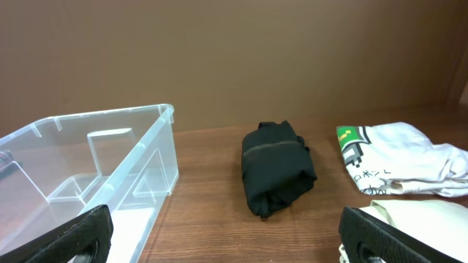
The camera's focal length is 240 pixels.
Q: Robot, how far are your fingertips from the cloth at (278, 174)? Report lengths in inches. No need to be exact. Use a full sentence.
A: The Euclidean distance from the gripper fingertips to the cloth at (278, 174) is 9 in.
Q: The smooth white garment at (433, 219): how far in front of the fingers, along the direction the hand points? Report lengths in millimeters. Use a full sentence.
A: The gripper's remaining advance to be level with the smooth white garment at (433, 219) is 99 mm.
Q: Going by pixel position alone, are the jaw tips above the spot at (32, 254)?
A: Yes.
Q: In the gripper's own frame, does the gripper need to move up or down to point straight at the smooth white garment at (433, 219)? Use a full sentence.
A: In the gripper's frame, the vertical direction toward the smooth white garment at (433, 219) is down.
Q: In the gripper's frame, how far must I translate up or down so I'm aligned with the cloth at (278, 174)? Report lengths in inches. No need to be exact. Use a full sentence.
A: In the gripper's frame, the vertical correction needed to align with the cloth at (278, 174) is 5 in down.
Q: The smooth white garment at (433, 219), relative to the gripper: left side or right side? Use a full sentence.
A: To reach the smooth white garment at (433, 219), the hand has to go right.
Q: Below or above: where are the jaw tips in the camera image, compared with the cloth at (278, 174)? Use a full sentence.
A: The jaw tips appear below the cloth at (278, 174) in the camera image.
